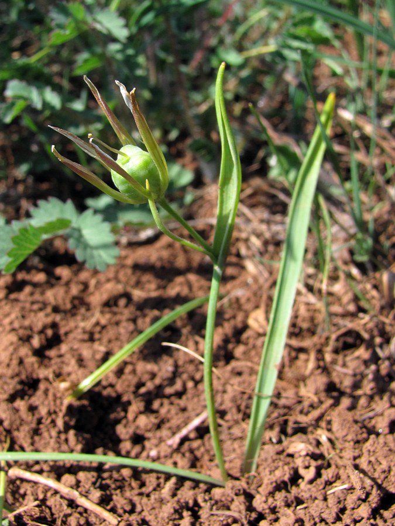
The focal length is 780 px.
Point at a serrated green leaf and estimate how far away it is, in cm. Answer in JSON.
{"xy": [93, 241], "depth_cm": 19.2}
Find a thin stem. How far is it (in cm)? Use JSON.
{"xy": [209, 370], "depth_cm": 15.5}
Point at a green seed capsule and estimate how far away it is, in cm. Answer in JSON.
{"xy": [137, 172], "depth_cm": 13.8}
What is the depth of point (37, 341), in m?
0.185
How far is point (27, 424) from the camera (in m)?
0.171
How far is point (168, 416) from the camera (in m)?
0.182
